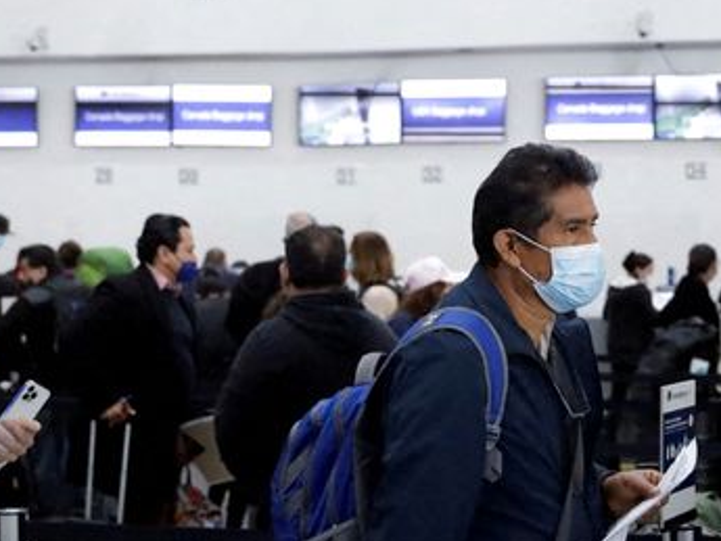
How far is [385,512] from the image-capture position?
224 cm

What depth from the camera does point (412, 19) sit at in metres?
13.2

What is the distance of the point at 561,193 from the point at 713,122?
10.6 meters

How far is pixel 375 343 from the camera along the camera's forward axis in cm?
525

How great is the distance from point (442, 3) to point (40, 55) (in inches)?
149

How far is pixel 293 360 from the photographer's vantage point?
516 centimetres

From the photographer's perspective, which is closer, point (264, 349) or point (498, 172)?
point (498, 172)

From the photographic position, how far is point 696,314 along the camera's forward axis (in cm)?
981

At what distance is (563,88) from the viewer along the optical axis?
12989 millimetres

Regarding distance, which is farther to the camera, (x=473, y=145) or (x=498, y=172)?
(x=473, y=145)

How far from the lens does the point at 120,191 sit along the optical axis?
563 inches

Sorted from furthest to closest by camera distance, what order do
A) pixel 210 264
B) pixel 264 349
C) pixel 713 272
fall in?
pixel 210 264
pixel 713 272
pixel 264 349

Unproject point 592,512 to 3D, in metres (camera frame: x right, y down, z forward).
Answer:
(0.39, 0.41, 2.52)

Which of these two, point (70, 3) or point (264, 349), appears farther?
point (70, 3)

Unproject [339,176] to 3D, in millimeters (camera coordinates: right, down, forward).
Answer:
(-179, -845, 13708)

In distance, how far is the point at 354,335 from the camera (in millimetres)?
5208

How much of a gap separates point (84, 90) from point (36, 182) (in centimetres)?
99

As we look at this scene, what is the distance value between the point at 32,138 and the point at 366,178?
10.5 ft

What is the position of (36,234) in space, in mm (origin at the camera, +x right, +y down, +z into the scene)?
(-3014, -328, 14627)

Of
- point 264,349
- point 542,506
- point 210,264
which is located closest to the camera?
point 542,506

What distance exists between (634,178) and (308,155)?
2.97 meters

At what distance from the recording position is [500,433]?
7.70ft

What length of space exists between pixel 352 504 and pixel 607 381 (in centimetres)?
836
